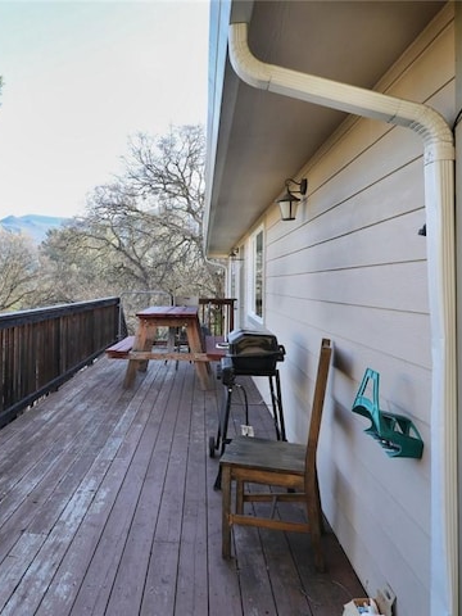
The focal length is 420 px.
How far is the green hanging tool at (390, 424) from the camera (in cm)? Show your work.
Edges: (363, 376), (421, 458)
Physical size across the view: about 32.9 cm
Size in pixels = sqrt((421 - 363)^2 + (458 - 376)^2) = 100 px
Depth = focal length * physical size / size in pixels = 420 * 32.9 / 100 = 138.2 cm
